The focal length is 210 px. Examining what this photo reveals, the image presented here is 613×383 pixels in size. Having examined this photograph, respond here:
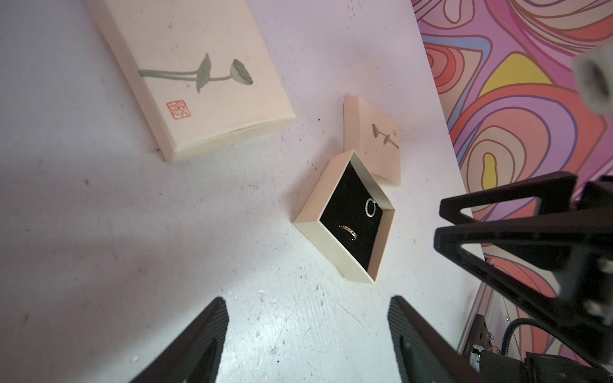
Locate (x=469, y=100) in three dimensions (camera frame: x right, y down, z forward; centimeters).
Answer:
(40.3, -20.5, 53.3)

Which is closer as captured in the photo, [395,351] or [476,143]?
[395,351]

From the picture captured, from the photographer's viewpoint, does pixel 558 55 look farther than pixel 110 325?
Yes

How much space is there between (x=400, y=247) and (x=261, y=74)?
259 mm

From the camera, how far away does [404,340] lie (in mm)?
81

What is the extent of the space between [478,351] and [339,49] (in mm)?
489

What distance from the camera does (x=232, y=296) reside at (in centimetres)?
14.4

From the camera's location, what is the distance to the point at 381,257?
0.205 meters

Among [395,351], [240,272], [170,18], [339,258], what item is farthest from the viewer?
[339,258]

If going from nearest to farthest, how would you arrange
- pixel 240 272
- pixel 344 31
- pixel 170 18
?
pixel 170 18 → pixel 240 272 → pixel 344 31

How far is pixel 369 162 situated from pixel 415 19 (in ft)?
1.628

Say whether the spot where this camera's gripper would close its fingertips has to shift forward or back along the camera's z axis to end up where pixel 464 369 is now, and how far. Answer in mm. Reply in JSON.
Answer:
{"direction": "back", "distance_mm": 37}

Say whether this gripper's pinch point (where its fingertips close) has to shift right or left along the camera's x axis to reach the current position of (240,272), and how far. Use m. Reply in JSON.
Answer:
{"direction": "left", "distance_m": 0.047}

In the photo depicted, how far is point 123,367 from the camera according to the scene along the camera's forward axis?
10.6 centimetres

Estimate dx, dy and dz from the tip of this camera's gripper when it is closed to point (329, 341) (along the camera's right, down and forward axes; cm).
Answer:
(1.9, 7.4, 9.2)

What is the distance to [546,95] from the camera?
438 mm

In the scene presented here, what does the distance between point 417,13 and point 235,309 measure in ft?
2.492

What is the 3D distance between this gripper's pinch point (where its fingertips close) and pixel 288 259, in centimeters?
8.3

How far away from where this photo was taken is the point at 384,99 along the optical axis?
34.1 centimetres

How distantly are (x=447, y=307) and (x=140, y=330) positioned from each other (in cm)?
40.7

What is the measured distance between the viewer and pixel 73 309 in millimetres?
99

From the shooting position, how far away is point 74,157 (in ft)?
0.355

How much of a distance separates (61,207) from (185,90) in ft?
0.259

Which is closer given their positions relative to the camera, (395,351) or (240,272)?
(395,351)

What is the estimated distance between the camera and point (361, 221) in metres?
0.211

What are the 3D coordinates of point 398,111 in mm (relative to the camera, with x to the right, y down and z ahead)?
(154, -122, 364)

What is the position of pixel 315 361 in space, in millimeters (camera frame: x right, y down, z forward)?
(7, 132, 175)
